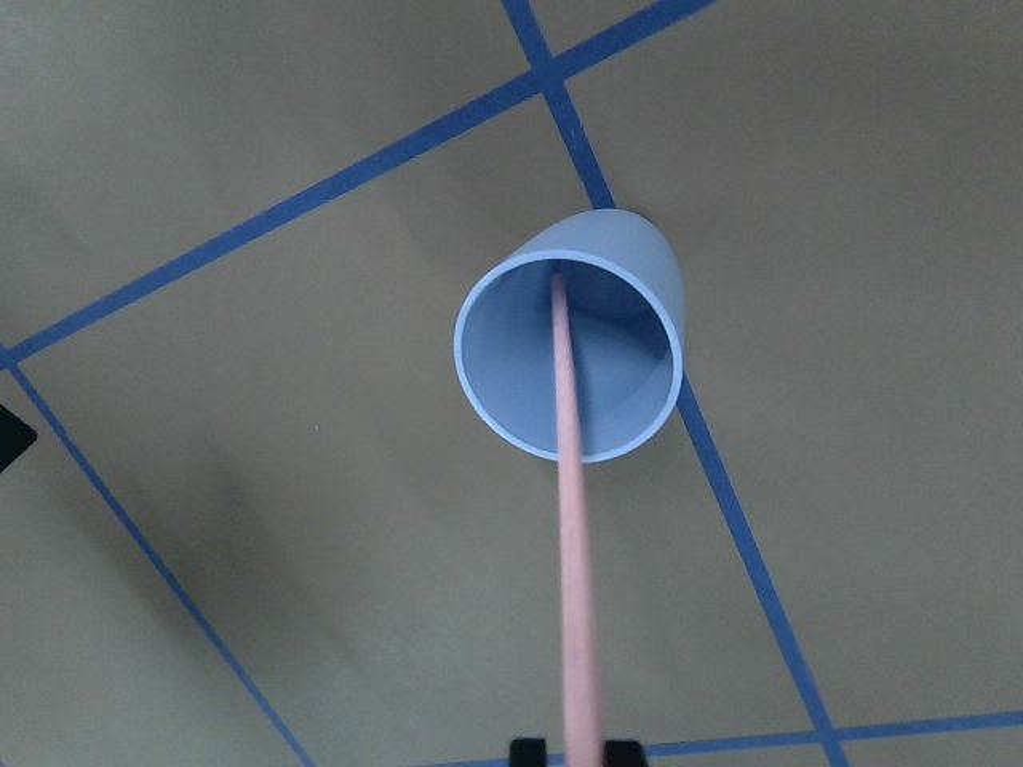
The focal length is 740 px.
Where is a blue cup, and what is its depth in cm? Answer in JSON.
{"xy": [616, 262], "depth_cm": 23.1}
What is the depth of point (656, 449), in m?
0.375
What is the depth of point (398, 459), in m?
0.425
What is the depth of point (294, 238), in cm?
37.8
